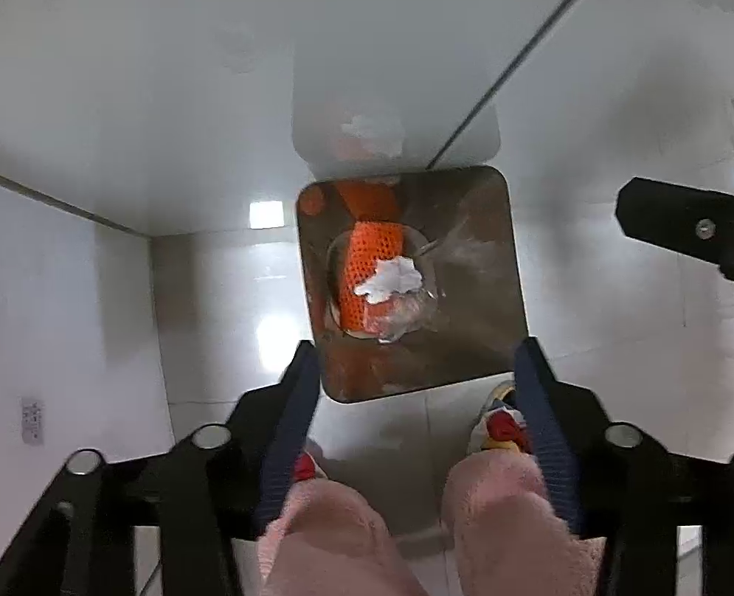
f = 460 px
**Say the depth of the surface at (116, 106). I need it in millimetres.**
204 millimeters.

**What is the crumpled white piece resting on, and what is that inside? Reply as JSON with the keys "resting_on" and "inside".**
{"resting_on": "orange mesh item and clear plastic", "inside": "square container"}

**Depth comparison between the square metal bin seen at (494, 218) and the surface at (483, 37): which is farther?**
The square metal bin seen at (494, 218).

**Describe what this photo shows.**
The camera looks down at a shiny, square-topped container on a pale tiled floor, with an orange mesh item, a crumpled white piece and some clear plastic inside it. Dark gripper parts come in from the bottom corners, and a person's legs in fuzzy pink trousers are visible between them. Pale, glossy surfaces stand around the container.

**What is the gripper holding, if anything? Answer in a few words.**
Nothing; its jaws are open.

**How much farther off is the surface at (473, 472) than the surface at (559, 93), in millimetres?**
364 millimeters.

